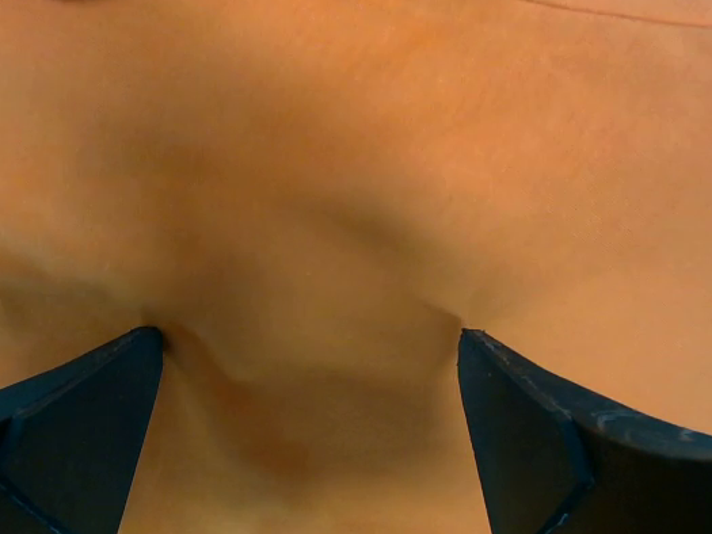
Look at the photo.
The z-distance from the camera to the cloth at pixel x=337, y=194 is 14.4 cm.
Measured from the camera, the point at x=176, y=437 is 15.8 cm away.
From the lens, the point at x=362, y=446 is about 16.8 cm away.
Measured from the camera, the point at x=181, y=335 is 14.9 cm away.
